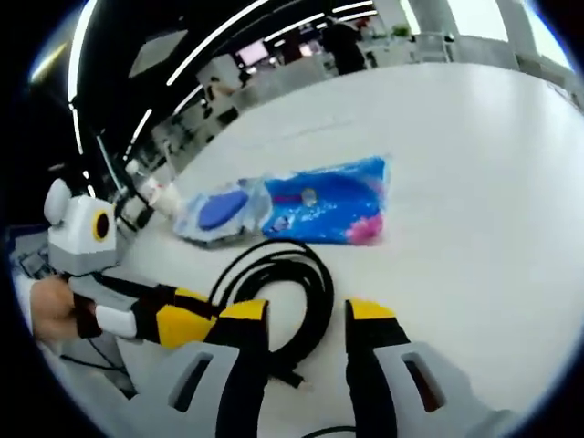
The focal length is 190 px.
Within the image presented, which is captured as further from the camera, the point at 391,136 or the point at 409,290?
the point at 391,136

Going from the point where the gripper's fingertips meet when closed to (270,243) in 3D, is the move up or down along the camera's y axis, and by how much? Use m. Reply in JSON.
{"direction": "up", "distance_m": 0.027}

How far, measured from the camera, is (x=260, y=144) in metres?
0.431

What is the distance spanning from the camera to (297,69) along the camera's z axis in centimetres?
82.0

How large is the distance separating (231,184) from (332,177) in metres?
0.209

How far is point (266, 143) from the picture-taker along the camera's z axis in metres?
0.417

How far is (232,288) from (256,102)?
284.4 centimetres

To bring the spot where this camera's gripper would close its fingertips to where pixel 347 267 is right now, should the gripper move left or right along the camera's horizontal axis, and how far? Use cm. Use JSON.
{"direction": "right", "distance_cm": 2.4}

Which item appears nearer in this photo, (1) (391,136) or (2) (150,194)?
(1) (391,136)

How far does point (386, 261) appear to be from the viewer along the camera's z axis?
13.6cm

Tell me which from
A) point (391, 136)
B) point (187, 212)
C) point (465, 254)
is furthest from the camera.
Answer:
point (187, 212)

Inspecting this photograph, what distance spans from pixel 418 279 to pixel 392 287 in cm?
2.0

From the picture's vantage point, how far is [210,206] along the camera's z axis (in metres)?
0.302

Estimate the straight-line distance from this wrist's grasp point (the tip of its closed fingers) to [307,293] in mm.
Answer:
12

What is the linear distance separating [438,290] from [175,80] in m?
5.023

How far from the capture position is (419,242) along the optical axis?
13.2 cm

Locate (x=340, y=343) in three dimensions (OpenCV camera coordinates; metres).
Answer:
(0.026, 0.088, 0.109)

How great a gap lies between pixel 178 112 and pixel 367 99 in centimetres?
467.2

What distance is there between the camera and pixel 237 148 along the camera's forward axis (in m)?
0.508

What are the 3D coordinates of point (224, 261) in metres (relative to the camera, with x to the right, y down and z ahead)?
(-0.094, 0.057, 0.215)

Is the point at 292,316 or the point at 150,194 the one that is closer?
the point at 292,316

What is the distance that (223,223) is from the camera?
25.2 centimetres

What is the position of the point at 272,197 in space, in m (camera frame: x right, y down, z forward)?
(-0.033, -0.019, 0.214)

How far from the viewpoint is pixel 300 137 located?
0.359 meters

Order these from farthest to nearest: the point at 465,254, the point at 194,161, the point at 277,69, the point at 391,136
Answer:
1. the point at 277,69
2. the point at 194,161
3. the point at 391,136
4. the point at 465,254

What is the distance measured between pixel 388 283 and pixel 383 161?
99 mm

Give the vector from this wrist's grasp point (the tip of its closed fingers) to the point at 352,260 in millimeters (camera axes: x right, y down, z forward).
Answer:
(29, -18, 22)
